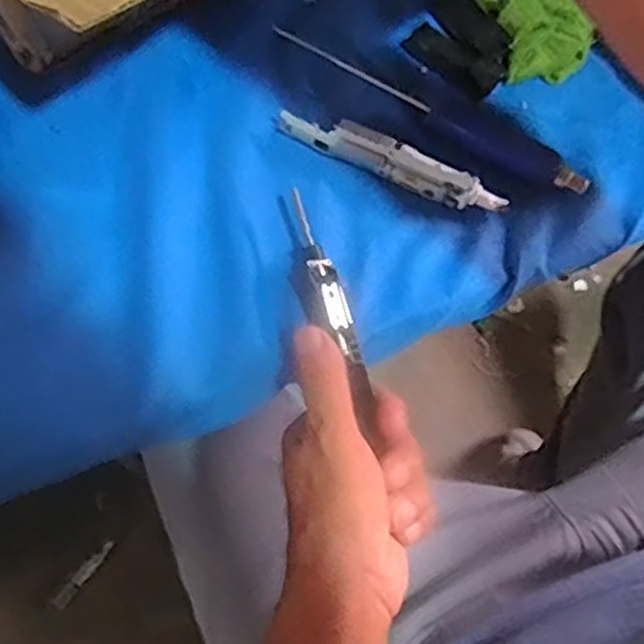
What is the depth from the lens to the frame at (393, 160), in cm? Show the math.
Edge pixels: (279, 111), (503, 208)
Real size across the line of sight ≈ 13.3 cm
Apparent size = √((503 - 279)² + (208 - 111)²) = 244 px
Focal length ≈ 730 px
Distance from the camera = focal length × real size / apparent size = 730 × 13.3 / 244 = 39.8 cm
